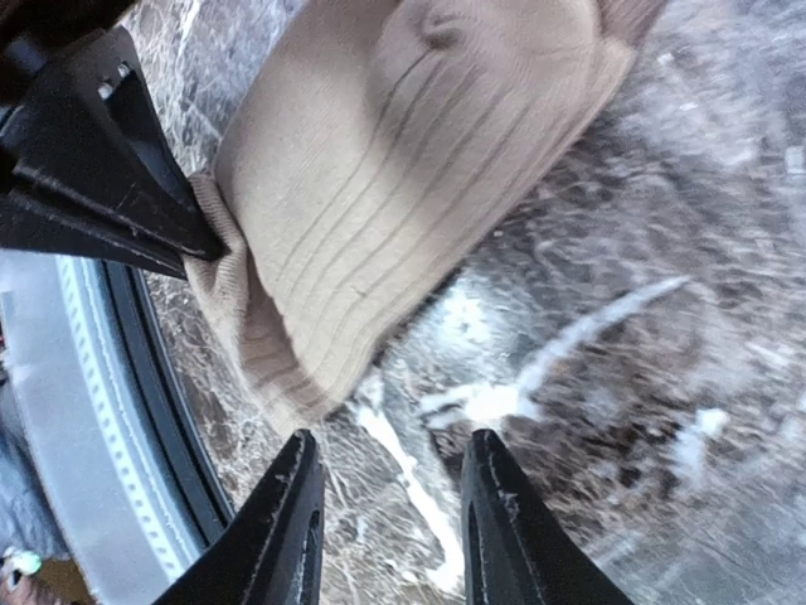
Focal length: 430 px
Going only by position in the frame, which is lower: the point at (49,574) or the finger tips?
The point at (49,574).
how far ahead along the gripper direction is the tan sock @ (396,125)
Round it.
About 2 in.
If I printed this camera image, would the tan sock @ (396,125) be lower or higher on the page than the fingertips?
Higher.
